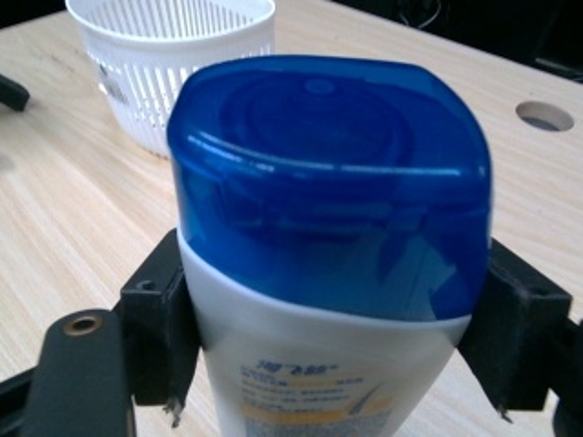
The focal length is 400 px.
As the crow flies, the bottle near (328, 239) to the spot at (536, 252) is twenty-six centimetres.
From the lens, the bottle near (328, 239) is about six centimetres away.
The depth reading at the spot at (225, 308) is seven centimetres.
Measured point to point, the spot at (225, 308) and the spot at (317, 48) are forty-four centimetres apart.
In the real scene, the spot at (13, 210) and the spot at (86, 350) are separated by twenty-eight centimetres, point to point.
